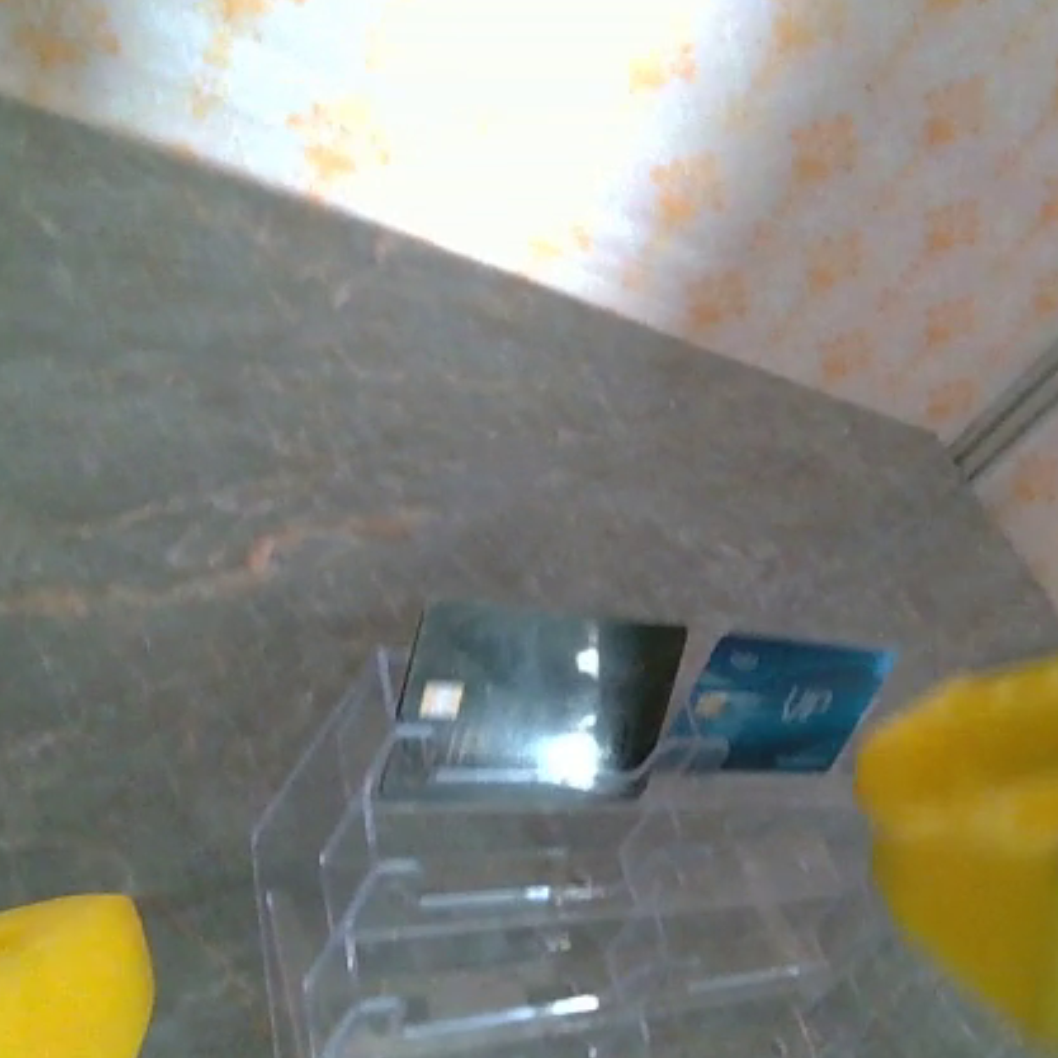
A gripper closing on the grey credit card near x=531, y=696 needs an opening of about 4.8 cm.
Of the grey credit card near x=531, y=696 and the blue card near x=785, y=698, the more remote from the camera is the blue card.
